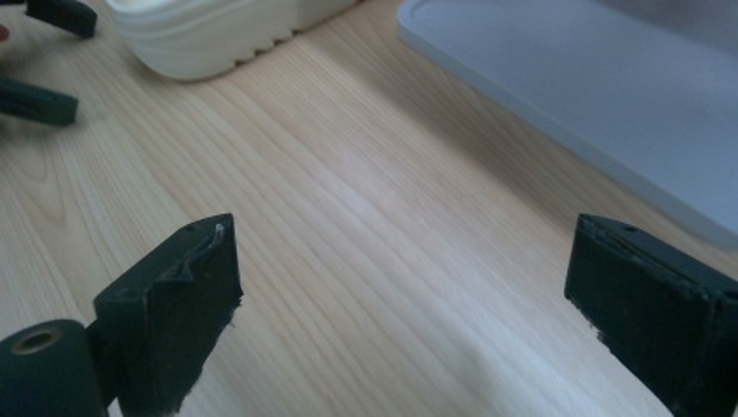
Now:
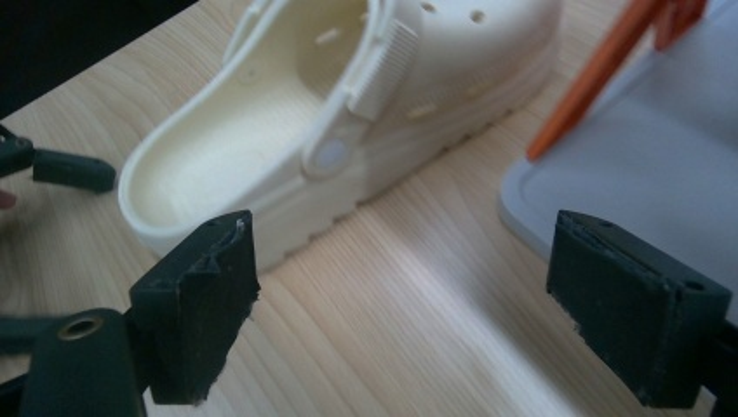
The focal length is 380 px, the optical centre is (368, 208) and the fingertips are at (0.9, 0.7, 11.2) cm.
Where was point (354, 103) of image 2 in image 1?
out of view
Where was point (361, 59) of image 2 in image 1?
out of view
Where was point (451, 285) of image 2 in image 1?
[367, 84]
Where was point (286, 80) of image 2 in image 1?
out of view
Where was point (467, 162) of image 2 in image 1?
[379, 7]
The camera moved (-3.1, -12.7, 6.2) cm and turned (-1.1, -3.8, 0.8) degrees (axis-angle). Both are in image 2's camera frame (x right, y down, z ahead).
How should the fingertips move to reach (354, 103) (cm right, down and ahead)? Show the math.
In image 1: out of view, so can't triangulate
Depth by eye ≈ 14.3 cm
Right of the camera = (x - centre x) · depth / focal length = (354 - 368) · 14.3 / 380 = -0.5 cm
Down from the camera = (y - centre y) · depth / focal length = (103 - 208) · 14.3 / 380 = -4.0 cm
Offset = (right, down, depth) - fingertips = (-0.5, -4.0, 14.3) - (0.9, 0.7, 11.2) = (-1.4, -4.7, 3.1) cm
Would closing now pinch that exact spot? no
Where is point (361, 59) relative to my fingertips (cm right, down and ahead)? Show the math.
In image 1: out of view, so can't triangulate
Depth by eye ≈ 14.1 cm
Right of the camera = (x - centre x) · depth / focal length = (361 - 368) · 14.1 / 380 = -0.3 cm
Down from the camera = (y - centre y) · depth / focal length = (59 - 208) · 14.1 / 380 = -5.5 cm
Offset = (right, down, depth) - fingertips = (-0.3, -5.5, 14.1) - (0.9, 0.7, 11.2) = (-1.2, -6.2, 2.9) cm
Would closing now pinch that exact spot? no
